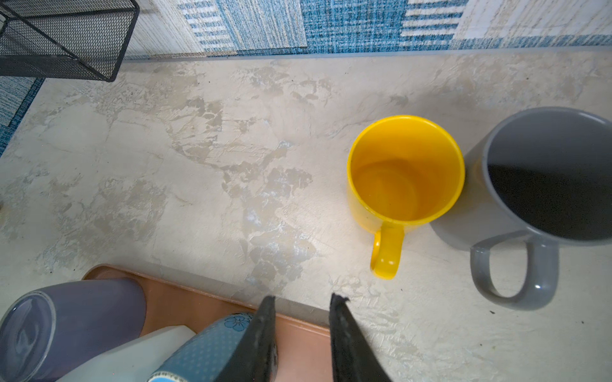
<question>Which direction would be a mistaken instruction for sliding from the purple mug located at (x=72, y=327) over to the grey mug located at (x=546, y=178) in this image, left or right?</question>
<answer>left</answer>
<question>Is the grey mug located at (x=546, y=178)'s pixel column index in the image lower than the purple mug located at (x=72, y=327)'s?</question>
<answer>no</answer>
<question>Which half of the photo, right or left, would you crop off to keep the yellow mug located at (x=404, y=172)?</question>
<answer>left</answer>
